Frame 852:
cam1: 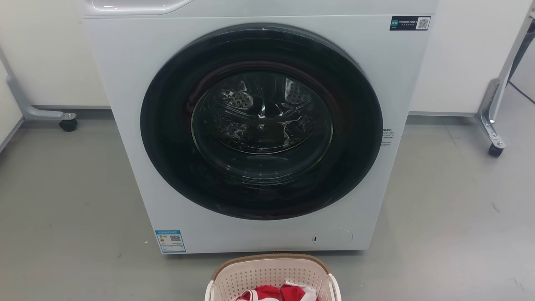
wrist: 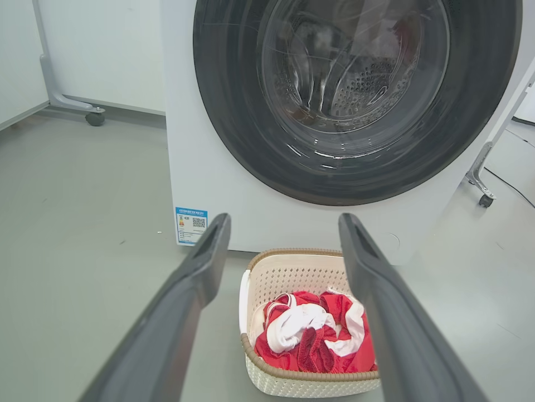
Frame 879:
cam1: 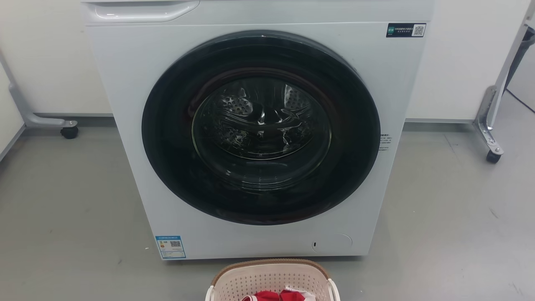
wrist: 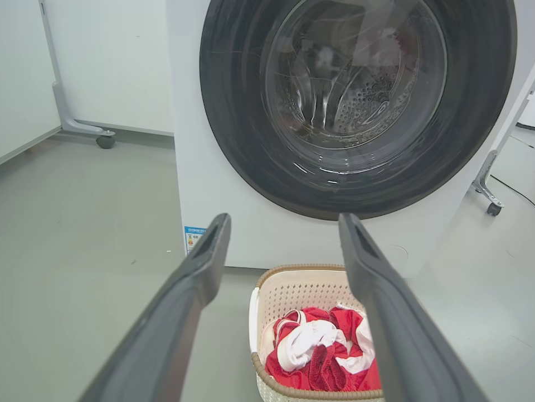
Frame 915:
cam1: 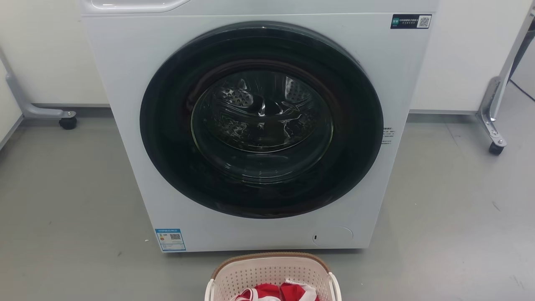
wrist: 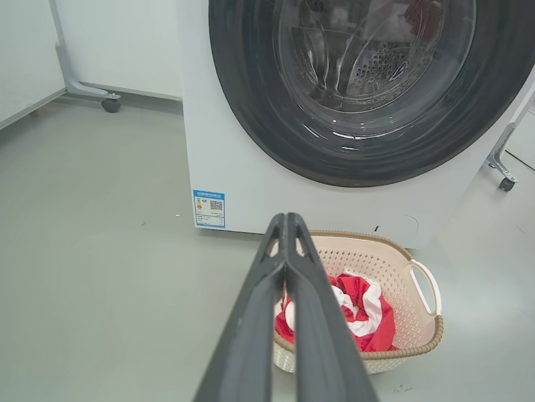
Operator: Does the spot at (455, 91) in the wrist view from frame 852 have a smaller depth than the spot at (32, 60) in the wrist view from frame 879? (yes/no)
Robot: yes
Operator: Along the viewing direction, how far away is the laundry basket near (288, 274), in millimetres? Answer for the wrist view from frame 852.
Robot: 557mm
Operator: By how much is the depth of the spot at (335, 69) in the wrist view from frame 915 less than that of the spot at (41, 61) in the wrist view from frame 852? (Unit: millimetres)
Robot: 662mm
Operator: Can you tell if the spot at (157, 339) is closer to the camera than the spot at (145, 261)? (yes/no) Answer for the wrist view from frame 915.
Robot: yes
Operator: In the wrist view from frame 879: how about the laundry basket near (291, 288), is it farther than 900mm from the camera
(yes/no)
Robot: no
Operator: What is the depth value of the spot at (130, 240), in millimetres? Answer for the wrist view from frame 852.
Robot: 706mm
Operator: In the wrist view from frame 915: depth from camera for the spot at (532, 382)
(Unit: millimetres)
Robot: 485mm
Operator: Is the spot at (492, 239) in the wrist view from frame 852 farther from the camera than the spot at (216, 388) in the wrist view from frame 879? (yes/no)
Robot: yes
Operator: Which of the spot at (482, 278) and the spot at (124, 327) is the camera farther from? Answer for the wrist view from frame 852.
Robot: the spot at (482, 278)
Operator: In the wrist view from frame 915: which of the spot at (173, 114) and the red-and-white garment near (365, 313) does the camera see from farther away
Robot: the spot at (173, 114)
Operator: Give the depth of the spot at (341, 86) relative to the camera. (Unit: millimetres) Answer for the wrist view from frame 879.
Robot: 496mm
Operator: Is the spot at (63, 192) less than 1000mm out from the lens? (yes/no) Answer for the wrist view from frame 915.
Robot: yes
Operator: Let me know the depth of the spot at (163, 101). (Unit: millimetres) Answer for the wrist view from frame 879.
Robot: 1231mm
